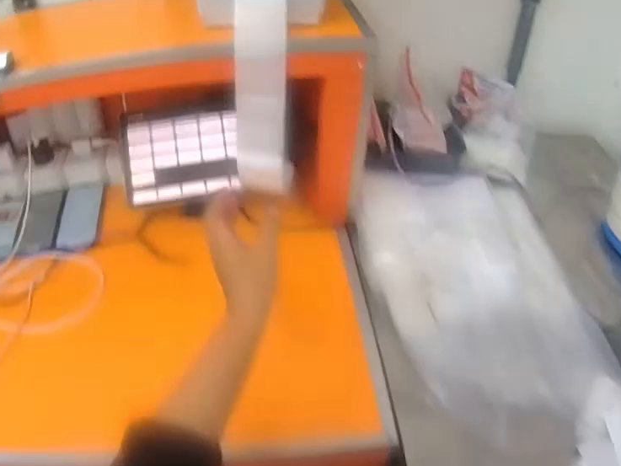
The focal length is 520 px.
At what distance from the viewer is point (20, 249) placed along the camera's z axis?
2.506 feet

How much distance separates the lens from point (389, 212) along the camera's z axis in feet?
2.75

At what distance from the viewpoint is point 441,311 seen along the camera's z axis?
2.346ft

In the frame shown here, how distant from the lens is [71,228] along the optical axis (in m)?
0.81

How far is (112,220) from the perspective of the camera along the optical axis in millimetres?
827

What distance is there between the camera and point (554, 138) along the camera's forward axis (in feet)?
3.27

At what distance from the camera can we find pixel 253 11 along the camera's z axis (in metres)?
0.60

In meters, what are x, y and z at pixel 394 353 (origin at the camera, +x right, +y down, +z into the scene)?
(0.112, 0.158, 0.668)

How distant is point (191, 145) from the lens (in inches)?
31.72

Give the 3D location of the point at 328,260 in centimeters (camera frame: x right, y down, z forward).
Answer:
(2.6, 4.2, 77.7)

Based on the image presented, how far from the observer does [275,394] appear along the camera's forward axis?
62.4 cm

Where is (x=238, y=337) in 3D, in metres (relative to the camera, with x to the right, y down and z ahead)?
(-0.063, 0.090, 0.442)
